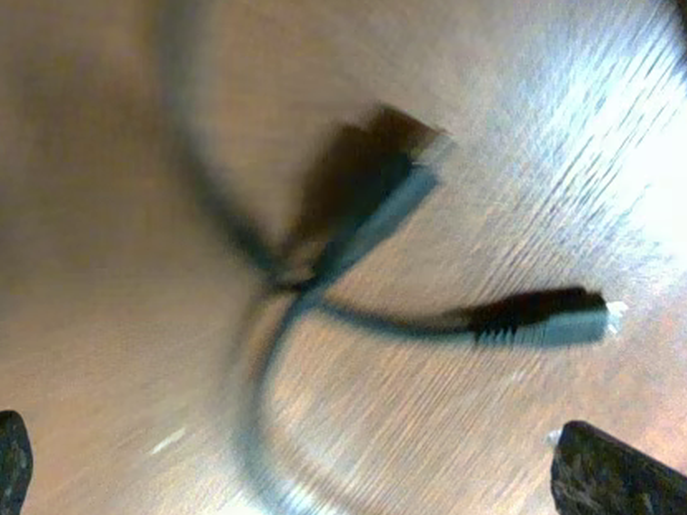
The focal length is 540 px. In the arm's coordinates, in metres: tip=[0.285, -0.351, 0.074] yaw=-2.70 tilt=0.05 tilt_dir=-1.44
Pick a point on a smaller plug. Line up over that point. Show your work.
Smaller plug: at (557, 317)
Spot straight below the gripper: (294, 268)
Gap right in the image ≈ 0.085 m
Gap up in the image ≈ -0.017 m
Image right, in the arm's axes = (cos(yaw), sin(yaw)) = (cos(-2.70), sin(-2.70)) = (-0.904, -0.427)
Image up, in the arm's axes = (-sin(yaw), cos(yaw)) = (0.427, -0.904)
Move = gap right * image right + gap up * image up = 0.085 * (-0.904, -0.427) + (-0.017) * (0.427, -0.904) = (-0.084, -0.021) m
Goal = tip + move = (0.285, -0.351) + (-0.084, -0.021) = (0.201, -0.372) m
Length of the move = sqrt((-0.084)^2 + (-0.021)^2) = 0.087 m
Lined up before moving (within 0.02 m)? 0.087 >= 0.02, so no
